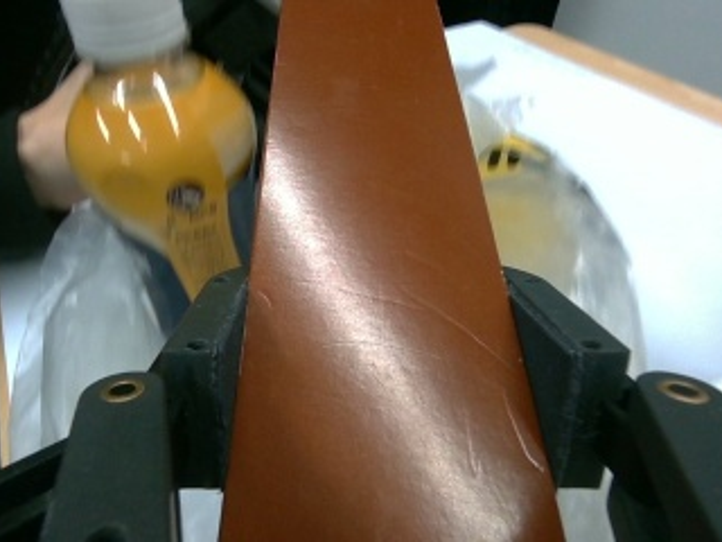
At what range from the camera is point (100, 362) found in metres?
0.226

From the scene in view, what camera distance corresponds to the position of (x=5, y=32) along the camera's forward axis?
0.976 m

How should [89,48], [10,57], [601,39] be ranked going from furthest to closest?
1. [601,39]
2. [10,57]
3. [89,48]

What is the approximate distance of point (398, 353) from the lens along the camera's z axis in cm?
8.4

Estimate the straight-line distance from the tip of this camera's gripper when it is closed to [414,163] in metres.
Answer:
0.034

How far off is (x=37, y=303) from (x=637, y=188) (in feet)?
1.216

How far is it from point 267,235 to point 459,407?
4.7cm

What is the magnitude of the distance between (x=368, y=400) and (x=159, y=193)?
94 millimetres

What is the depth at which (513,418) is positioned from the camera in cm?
8.0

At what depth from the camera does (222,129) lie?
14.2 cm

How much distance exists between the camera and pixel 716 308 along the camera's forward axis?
25.7 cm

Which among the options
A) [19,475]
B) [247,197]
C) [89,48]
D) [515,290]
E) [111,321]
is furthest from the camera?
[111,321]

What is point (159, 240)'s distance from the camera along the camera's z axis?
15.2cm

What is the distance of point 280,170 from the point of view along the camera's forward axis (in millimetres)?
111

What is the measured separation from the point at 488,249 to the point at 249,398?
53 mm

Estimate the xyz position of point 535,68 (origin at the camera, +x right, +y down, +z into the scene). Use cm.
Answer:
(16.0, -18.6, 46.0)

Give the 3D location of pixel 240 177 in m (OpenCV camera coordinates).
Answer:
(-0.038, -0.030, 0.153)

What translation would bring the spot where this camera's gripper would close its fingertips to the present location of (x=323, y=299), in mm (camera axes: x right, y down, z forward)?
(-9, -1, -24)

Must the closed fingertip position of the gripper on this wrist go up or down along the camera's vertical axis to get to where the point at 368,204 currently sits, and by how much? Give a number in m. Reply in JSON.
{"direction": "up", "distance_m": 0.021}

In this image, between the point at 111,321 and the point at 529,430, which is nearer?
the point at 529,430

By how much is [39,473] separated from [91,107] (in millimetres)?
108

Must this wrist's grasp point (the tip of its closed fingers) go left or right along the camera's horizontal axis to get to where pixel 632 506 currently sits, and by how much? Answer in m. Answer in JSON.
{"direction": "right", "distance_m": 0.035}

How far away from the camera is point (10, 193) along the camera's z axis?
9.46 inches

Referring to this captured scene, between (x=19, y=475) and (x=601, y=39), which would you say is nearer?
(x=19, y=475)

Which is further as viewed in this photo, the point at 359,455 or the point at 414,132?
the point at 414,132

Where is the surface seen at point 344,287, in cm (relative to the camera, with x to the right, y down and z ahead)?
(-0.3, 0.3, 9.1)

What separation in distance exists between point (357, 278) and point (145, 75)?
0.090 metres
